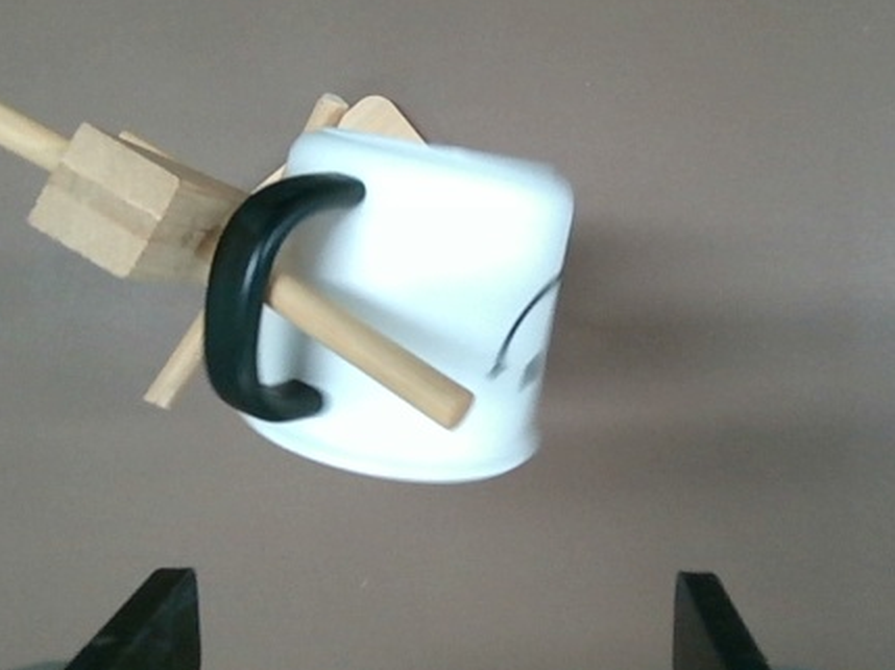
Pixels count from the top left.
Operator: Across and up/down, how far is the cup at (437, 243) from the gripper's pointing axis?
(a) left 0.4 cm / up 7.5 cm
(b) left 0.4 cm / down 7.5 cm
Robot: (a) left 0.4 cm / up 7.5 cm
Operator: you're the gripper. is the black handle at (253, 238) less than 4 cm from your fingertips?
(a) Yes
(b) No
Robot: (b) No
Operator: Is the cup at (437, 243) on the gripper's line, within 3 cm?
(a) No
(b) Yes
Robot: (a) No
